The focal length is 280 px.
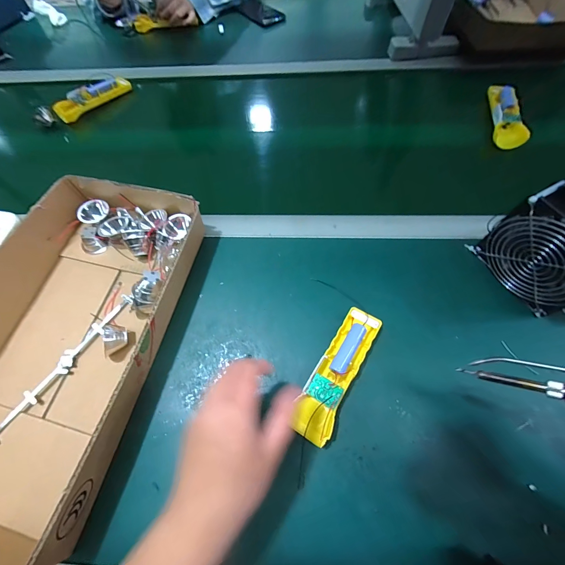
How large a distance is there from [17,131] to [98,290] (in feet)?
2.811

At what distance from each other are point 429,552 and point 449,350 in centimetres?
20.9

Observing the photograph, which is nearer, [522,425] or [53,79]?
[522,425]

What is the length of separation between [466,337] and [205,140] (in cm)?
114.6

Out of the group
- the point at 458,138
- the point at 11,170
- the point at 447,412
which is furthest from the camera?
the point at 11,170

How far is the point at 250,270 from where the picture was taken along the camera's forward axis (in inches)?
16.53

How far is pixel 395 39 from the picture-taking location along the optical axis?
0.612m

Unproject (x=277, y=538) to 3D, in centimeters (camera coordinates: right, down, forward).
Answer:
(-0.5, 25.3, 27.7)

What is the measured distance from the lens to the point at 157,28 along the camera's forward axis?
2.410 feet

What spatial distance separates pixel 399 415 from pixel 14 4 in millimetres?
1354

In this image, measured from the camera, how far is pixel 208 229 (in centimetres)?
45.4

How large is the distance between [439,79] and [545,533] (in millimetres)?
875

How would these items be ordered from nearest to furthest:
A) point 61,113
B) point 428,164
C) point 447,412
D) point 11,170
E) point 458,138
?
1. point 447,412
2. point 61,113
3. point 458,138
4. point 428,164
5. point 11,170

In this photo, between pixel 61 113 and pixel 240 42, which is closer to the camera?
pixel 61 113

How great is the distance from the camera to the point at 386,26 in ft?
2.541

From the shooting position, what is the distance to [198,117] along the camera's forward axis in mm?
1054

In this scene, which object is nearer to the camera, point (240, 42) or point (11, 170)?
point (240, 42)

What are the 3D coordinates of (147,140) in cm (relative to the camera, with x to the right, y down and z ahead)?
(-48.8, -51.4, 101.6)

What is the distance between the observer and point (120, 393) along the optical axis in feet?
0.977

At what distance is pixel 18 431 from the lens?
0.330 m

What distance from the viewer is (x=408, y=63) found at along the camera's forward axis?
0.637 meters

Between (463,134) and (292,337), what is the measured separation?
67.1 centimetres

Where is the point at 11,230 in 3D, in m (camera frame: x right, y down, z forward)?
(-0.358, -0.069, 0.371)
